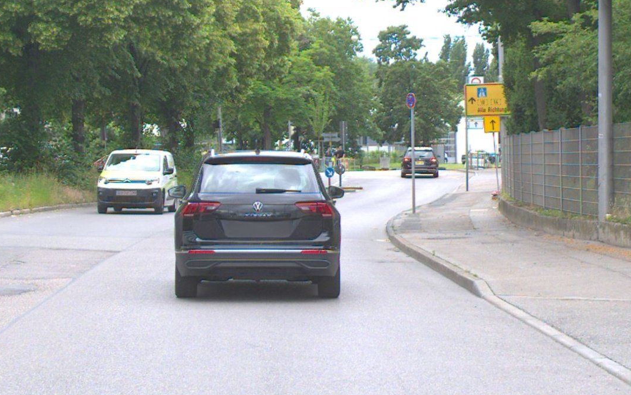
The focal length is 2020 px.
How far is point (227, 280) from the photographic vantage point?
68.6 ft

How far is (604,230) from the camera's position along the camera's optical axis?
1240 inches

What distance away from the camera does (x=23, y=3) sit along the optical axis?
60.6 meters

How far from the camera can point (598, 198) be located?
110 ft

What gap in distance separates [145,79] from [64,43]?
55.4ft

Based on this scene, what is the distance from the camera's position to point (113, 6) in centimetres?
5945

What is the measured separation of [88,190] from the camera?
6103 cm

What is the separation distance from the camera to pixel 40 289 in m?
24.9

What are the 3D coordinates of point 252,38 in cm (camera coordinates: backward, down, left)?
(-7775, -608, 242)

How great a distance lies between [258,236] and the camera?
21.0m

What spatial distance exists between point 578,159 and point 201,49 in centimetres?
3115

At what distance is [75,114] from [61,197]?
70.0ft

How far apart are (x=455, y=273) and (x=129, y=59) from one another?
1829 inches

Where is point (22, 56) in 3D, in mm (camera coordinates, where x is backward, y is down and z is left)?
(-64972, -4527, 9442)

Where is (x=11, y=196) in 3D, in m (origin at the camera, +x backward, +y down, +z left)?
(-51.77, -0.04, 7.81)

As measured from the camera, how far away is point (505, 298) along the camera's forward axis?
22.2 m
